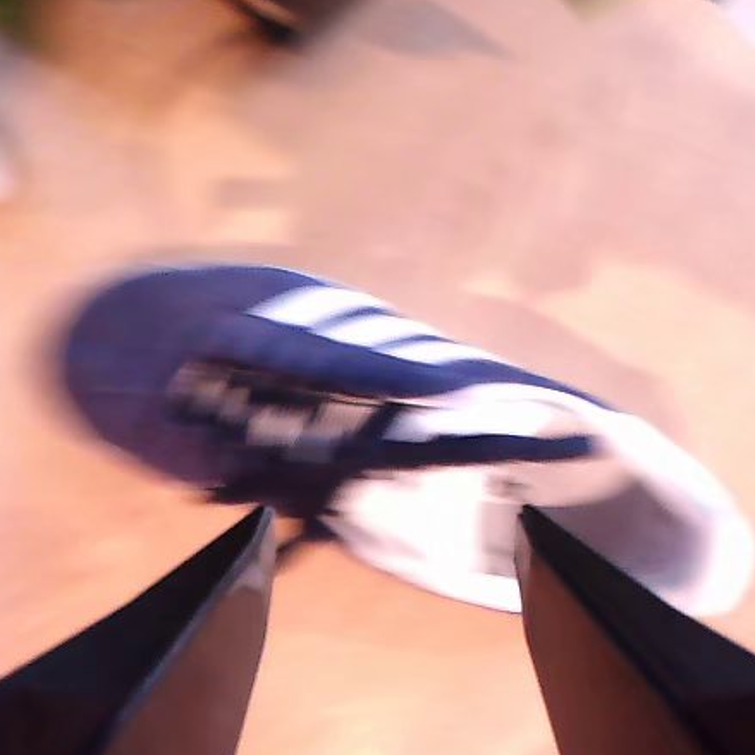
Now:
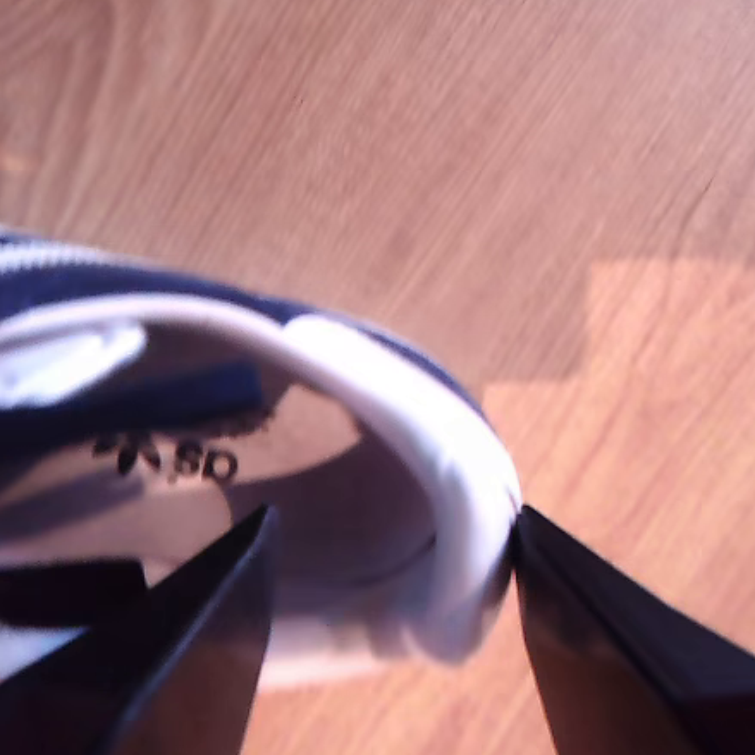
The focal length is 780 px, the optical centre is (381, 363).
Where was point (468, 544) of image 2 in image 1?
[724, 549]
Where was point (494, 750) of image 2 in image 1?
hidden
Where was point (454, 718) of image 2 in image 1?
hidden
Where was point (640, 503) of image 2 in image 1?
out of view
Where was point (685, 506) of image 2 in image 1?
out of view
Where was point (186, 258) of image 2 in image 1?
[494, 357]
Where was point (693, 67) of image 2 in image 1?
out of view
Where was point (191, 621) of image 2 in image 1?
on the gripper
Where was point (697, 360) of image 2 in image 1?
out of view
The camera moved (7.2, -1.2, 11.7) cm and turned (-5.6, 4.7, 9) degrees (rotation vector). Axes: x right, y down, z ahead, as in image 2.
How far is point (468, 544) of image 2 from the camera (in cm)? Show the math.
In image 1: (724, 549)
Lens distortion: small
With the camera's turn undone = (724, 549) rotated by (5.6, -4.7, -9) degrees = (664, 418)
Shift in x = 664 - 468 = 196 px
Pixels from centre = 664 - 381 = 283 px
Depth = (focal length × move right - pixels from centre × move ahead) / shift = (780 × 7.2 - 283 × 11.7) / 196 = (5616 - 3311.1) / 196 = 2304.9 / 196 = 11.8 cm
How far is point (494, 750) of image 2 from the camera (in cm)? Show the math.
In image 1: hidden, so can't triangulate
Depth ≈ 22.4 cm
